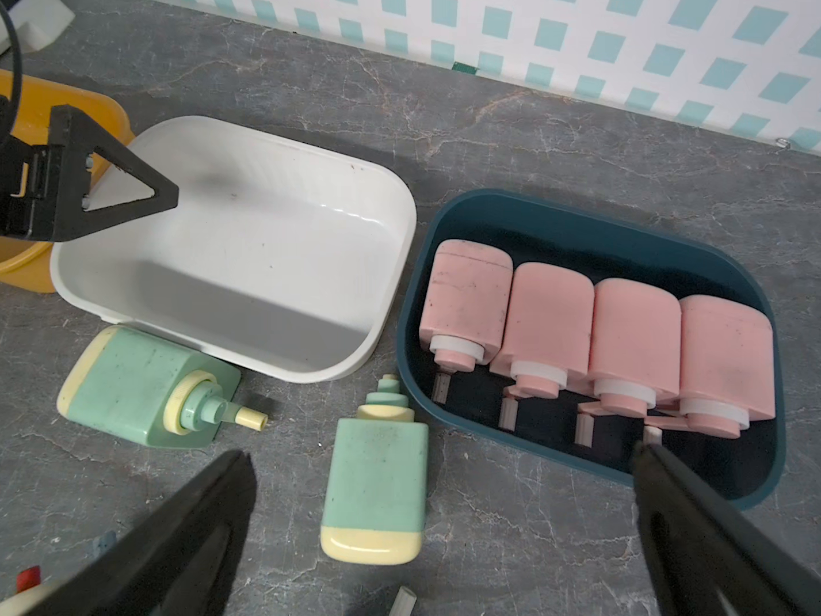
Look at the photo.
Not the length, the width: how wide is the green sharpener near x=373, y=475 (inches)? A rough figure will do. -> Approximately 2 in
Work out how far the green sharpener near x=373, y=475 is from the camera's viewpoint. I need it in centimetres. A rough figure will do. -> Approximately 21 cm
